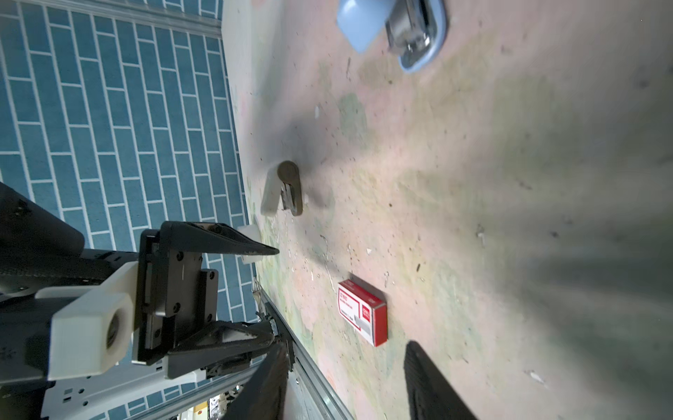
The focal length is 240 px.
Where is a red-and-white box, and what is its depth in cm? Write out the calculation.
Pixel: (363, 309)
Edges: (338, 284), (387, 332)
Apparent span = √((387 − 338)² + (332 − 284)²) = 69 px
True span ≈ 5.4 cm
Distance = focal length × true span / apparent span = 240 × 5.4 / 69 = 18.8 cm
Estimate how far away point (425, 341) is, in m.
0.148
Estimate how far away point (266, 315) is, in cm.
58.9
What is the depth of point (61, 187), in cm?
57.1
